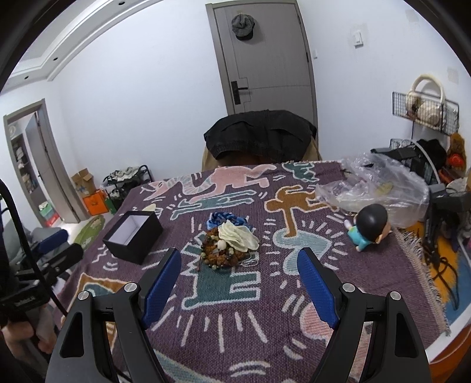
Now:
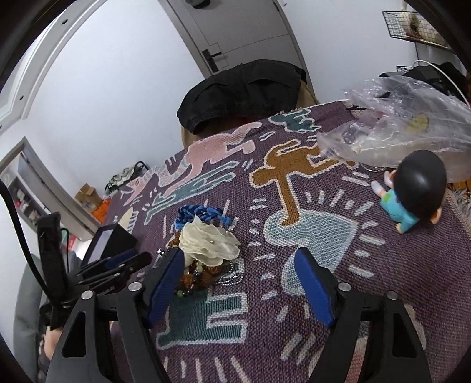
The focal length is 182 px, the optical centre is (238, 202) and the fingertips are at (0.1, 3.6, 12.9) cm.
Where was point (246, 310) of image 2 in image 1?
[260, 281]
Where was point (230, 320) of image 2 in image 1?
[248, 288]
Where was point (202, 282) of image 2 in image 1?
[231, 261]
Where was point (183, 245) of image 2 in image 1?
[222, 235]
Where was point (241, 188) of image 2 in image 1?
[258, 210]
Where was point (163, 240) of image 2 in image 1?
[191, 233]
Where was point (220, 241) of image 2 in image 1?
[246, 238]
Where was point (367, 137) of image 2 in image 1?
[347, 192]
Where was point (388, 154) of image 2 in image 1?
[358, 205]
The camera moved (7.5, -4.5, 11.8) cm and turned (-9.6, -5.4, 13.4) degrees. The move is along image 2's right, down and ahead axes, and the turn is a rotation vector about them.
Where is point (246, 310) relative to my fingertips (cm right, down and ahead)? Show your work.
In image 1: (260, 281)
Lens distortion: too large to triangulate
Depth by eye ≈ 16.4 cm
Right of the camera ≈ 0.9 cm
Down from the camera ≈ 11.1 cm
From the fingertips = (right, down, depth) − fingertips = (0.9, 11.1, 16.4) − (0.1, 3.6, 12.9) = (0.8, 7.5, 3.5) cm
Between the fingers? no
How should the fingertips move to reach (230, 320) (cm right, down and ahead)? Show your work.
In image 1: (248, 288)
Lens distortion: too large to triangulate
Depth by eye ≈ 16.1 cm
Right of the camera ≈ -0.8 cm
Down from the camera ≈ 12.4 cm
From the fingertips = (right, down, depth) − fingertips = (-0.8, 12.4, 16.1) − (0.1, 3.6, 12.9) = (-0.9, 8.8, 3.2) cm
Between the fingers? no
